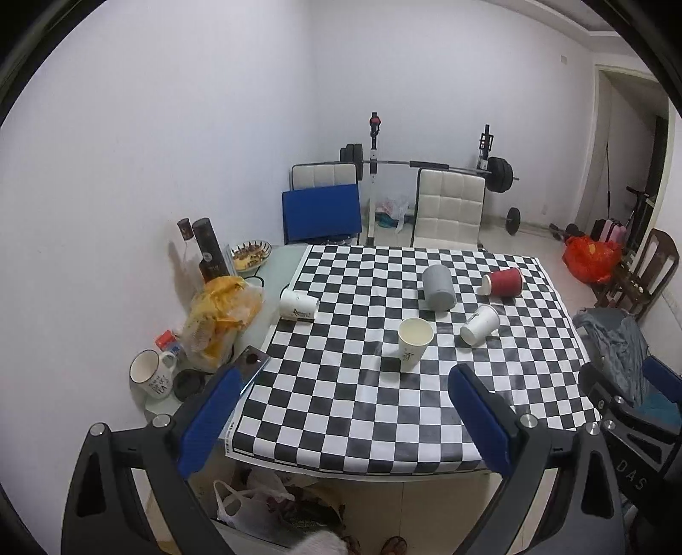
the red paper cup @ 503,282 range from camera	68.3 cm.
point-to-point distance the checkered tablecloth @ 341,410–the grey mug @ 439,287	39.9 cm.
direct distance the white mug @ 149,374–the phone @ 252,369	27.7 cm.
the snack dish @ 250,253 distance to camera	94.9 cm.
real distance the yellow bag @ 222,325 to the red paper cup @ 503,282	76.7 cm.
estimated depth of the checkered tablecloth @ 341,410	50.5 cm.
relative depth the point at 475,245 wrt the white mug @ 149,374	101.5 cm.
